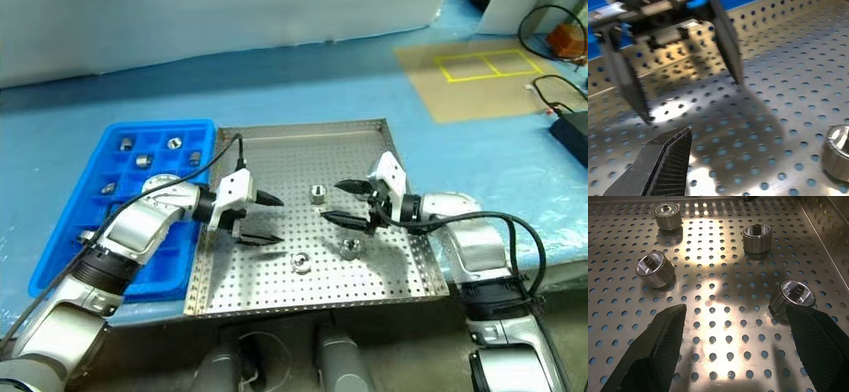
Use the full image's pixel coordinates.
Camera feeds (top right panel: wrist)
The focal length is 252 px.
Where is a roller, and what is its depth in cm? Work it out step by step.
Pixel: (840, 150)
Edge pixels: (834, 126), (842, 181)
Span in the image = √((842 − 834)² + (181 − 126)²) = 56 px
True span ≈ 3.7 cm
Distance from the camera = focal length × true span / span in the image = 252 × 3.7 / 56 = 16.7 cm
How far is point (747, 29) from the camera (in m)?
0.323
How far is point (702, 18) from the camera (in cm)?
20.5
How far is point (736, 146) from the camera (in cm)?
21.2
